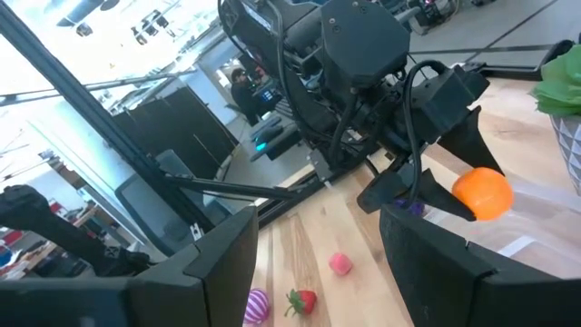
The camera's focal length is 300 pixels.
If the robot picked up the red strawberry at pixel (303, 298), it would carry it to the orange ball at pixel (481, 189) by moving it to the right in the frame.
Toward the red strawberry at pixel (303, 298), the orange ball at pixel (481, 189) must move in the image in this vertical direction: down.
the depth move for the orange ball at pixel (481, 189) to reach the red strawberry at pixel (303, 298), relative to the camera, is farther
